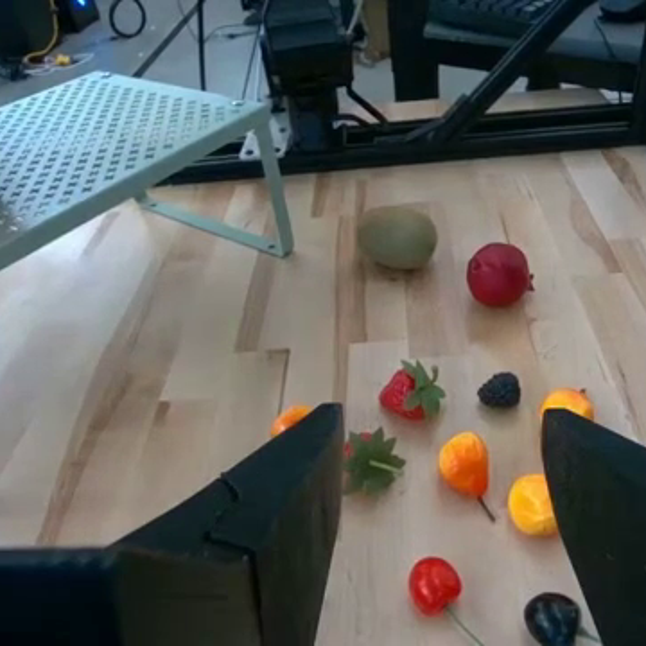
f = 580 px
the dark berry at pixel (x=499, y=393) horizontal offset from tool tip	right by 6 centimetres
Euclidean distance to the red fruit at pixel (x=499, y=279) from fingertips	33 centimetres
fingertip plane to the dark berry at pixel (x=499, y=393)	23 centimetres
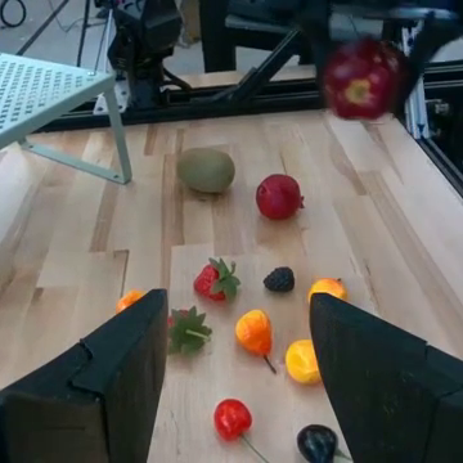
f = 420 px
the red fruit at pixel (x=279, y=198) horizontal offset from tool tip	right by 7 centimetres
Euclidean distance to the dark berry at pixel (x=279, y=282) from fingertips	26 centimetres
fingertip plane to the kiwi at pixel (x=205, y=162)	37 centimetres
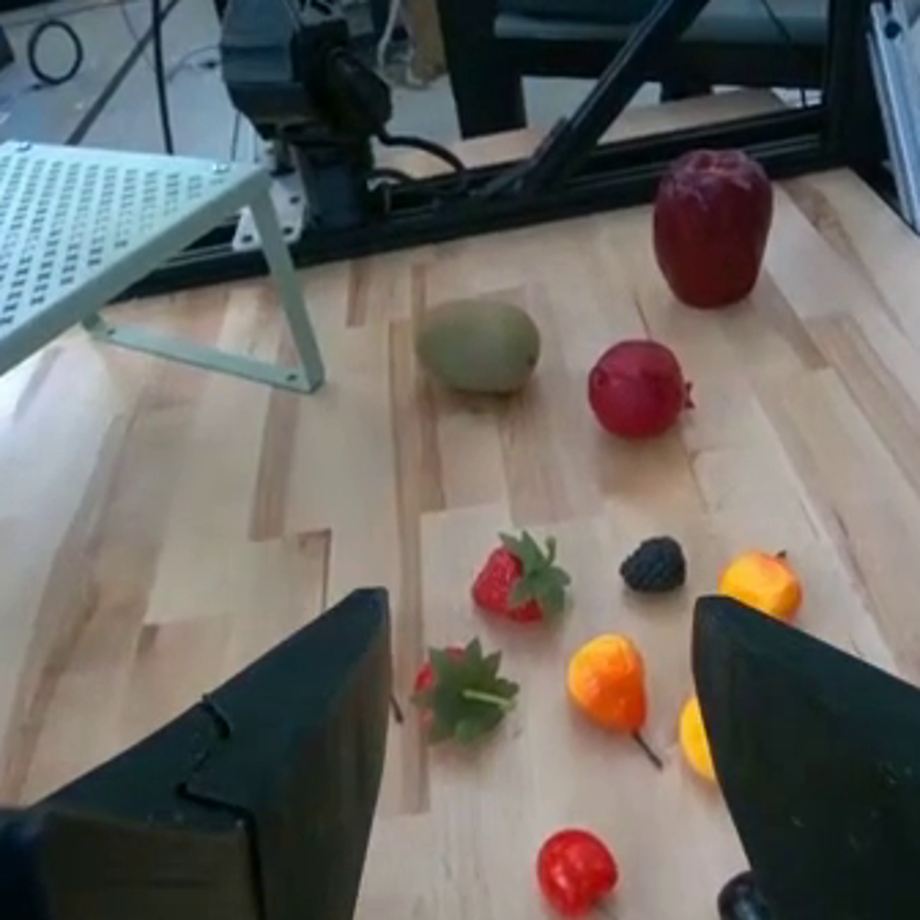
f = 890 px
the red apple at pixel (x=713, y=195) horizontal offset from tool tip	right by 12 centimetres
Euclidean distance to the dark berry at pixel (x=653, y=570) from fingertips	26 centimetres
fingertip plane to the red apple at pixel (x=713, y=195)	40 centimetres
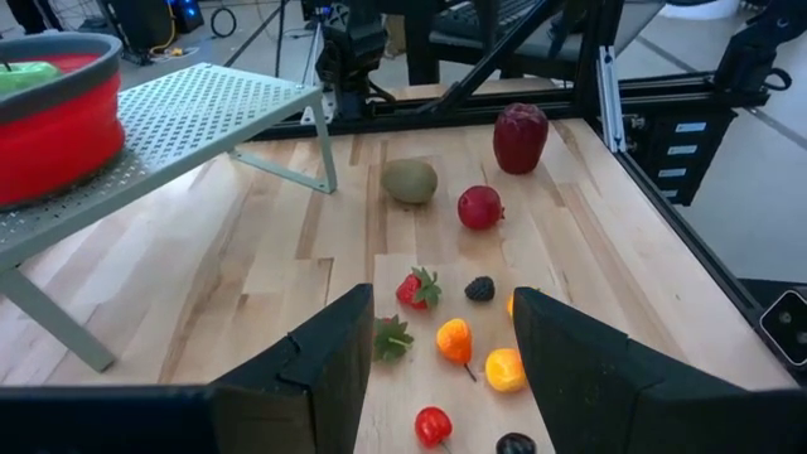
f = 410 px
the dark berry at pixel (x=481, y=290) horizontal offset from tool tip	right by 6 centimetres
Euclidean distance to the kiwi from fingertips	37 centimetres
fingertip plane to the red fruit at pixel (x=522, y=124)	40 centimetres
